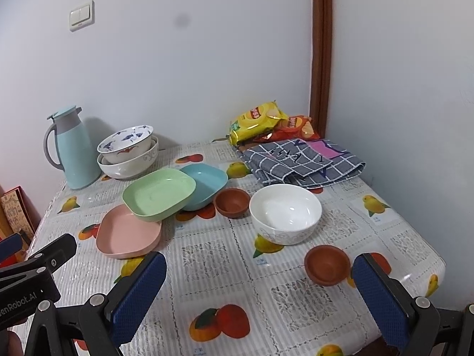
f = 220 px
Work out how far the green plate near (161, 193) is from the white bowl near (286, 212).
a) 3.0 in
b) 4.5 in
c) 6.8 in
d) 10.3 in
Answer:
d
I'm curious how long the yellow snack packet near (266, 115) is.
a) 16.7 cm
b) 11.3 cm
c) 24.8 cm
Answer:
a
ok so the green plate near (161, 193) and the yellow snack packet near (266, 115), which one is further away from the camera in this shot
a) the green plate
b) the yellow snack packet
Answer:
b
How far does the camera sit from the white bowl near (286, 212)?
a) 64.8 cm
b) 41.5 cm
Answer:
b
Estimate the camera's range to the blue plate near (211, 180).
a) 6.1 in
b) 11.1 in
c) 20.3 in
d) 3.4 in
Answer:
c
